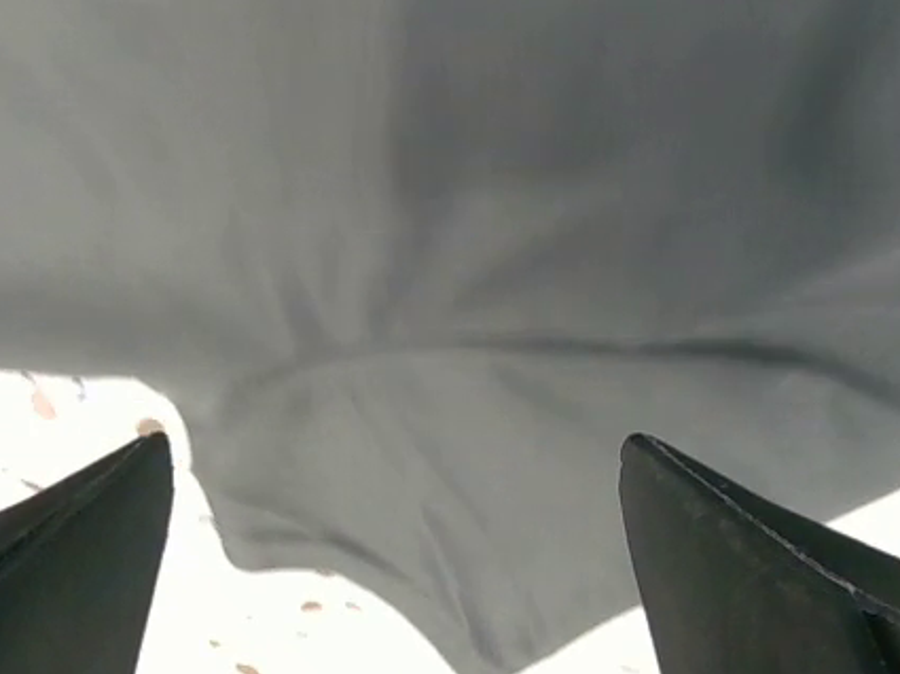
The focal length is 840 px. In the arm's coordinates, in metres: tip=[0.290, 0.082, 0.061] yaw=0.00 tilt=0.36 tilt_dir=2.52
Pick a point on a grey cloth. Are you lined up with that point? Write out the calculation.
Grey cloth: at (462, 155)
Going straight down, the gripper lands at: (465, 285)
Error right in the image ~ -0.002 m
Error up in the image ~ 0.033 m
Image right, in the arm's axes = (cos(yaw), sin(yaw)) = (cos(0.00), sin(0.00)) = (1.000, 0.000)
Image up, in the arm's axes = (-sin(yaw), cos(yaw)) = (0.000, 1.000)
Move = error right * image right + error up * image up = -0.002 * (1.000, 0.000) + 0.033 * (0.000, 1.000) = (-0.002, 0.033) m
Target = tip + move = (0.290, 0.082) + (-0.002, 0.033) = (0.288, 0.115) m
Distance to move = sqrt((-0.002)**2 + 0.033**2) = 0.033 m
Lined up (within 0.02 m)? 0.033 >= 0.02, so no
